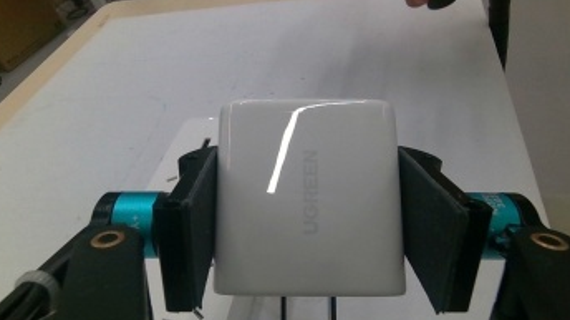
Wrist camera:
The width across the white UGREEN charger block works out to 4.7 centimetres.
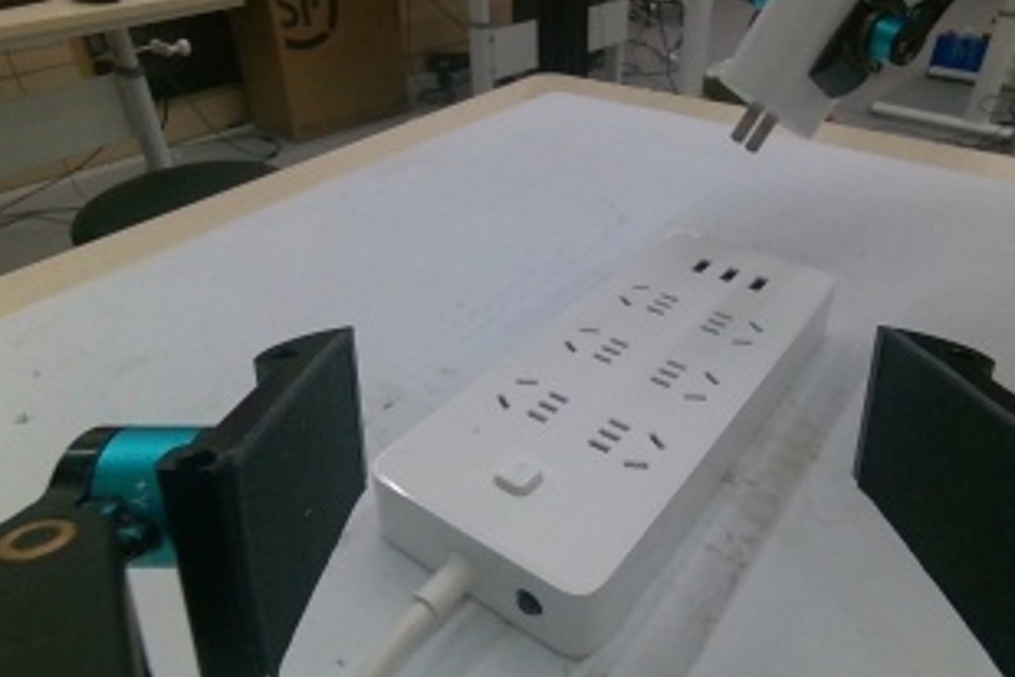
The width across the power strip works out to 8.8 centimetres.
